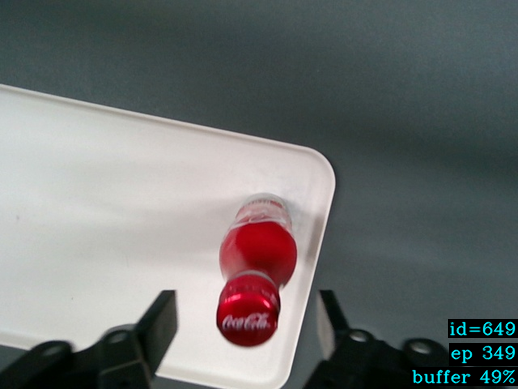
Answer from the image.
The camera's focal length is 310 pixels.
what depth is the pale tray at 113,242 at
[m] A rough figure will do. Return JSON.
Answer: {"estimate_m": 0.32}
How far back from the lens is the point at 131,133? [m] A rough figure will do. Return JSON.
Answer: {"estimate_m": 0.30}
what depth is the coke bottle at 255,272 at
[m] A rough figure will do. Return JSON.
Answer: {"estimate_m": 0.15}
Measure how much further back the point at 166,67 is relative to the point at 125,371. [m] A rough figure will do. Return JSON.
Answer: {"estimate_m": 0.21}
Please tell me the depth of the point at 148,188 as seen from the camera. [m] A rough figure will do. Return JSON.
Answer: {"estimate_m": 0.31}
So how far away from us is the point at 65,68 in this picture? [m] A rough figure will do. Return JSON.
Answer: {"estimate_m": 0.29}
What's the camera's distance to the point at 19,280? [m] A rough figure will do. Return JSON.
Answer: {"estimate_m": 0.33}
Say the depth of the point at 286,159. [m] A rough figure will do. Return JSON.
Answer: {"estimate_m": 0.30}
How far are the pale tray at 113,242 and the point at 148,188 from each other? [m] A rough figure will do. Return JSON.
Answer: {"estimate_m": 0.07}
